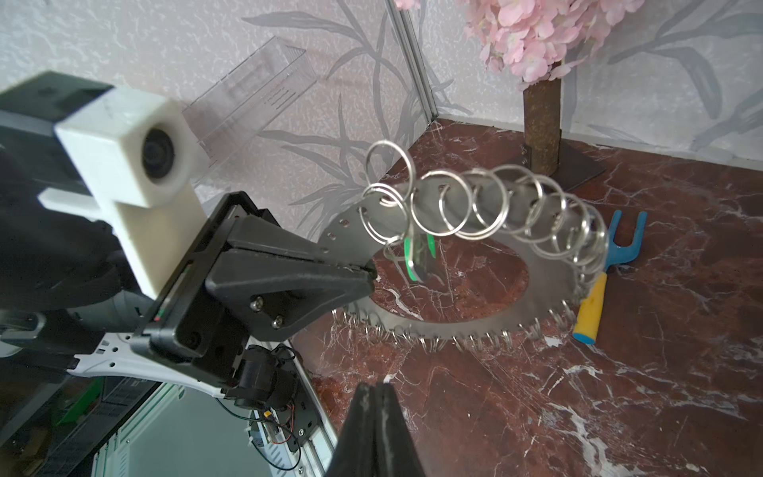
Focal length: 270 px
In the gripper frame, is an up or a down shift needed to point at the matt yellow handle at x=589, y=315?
Down
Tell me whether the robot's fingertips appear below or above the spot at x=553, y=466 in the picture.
Above
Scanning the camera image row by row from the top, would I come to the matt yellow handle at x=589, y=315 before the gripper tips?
Yes
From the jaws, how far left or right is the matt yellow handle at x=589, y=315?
29.7 centimetres to the right
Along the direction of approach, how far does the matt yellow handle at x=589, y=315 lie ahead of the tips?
Around 22.8 centimetres
